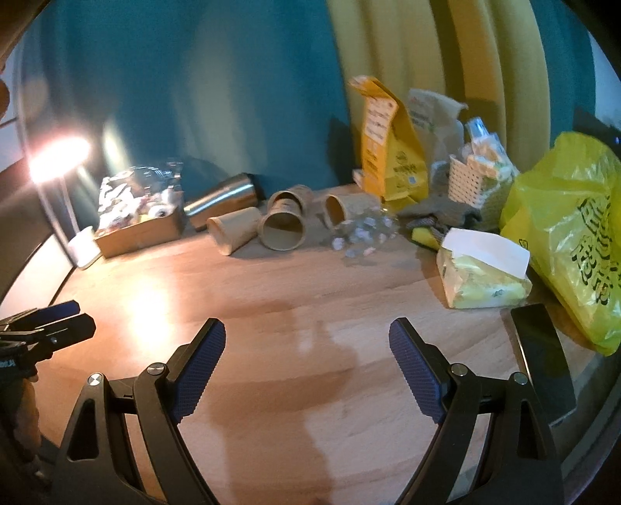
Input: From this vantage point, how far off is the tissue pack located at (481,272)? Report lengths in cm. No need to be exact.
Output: 23 cm
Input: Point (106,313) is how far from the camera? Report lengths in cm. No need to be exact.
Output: 32 cm
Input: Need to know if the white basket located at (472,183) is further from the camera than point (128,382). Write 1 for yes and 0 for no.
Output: 1
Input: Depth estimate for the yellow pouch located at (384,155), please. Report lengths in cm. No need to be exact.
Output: 36 cm
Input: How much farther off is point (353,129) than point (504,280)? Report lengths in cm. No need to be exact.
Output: 31 cm
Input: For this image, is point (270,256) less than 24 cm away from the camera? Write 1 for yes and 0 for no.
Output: 0
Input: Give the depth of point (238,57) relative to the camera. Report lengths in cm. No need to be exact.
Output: 37 cm
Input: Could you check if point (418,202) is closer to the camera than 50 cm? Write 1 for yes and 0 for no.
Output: 1
